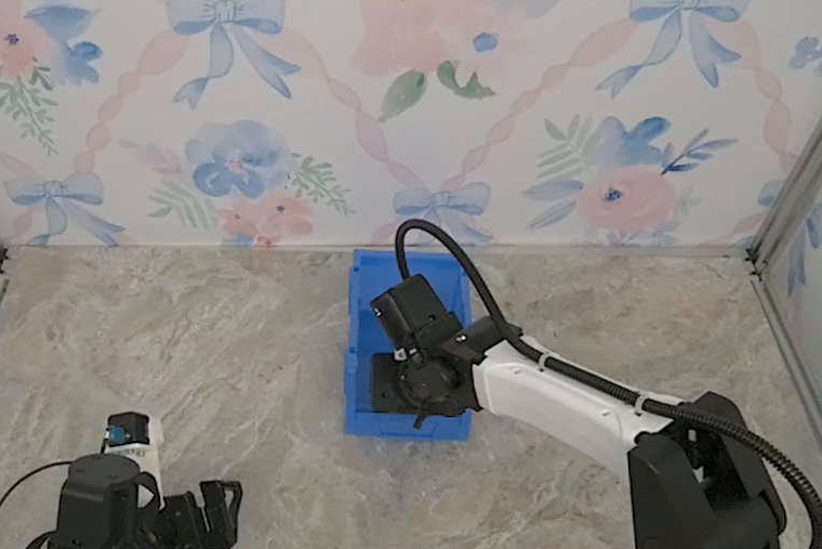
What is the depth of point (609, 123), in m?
1.088
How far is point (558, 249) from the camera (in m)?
1.238
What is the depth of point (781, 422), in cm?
103.9
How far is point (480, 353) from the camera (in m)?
0.708
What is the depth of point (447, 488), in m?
0.981
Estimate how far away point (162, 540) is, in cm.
72.6
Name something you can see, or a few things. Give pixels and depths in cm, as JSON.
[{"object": "white blue bottle", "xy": [130, 433], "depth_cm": 74.2}]
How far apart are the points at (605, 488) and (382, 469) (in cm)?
27.1
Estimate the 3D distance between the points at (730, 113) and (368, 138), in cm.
48.1
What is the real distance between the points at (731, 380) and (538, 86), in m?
0.468
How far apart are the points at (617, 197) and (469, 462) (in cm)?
47.4
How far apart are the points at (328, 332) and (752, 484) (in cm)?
64.6
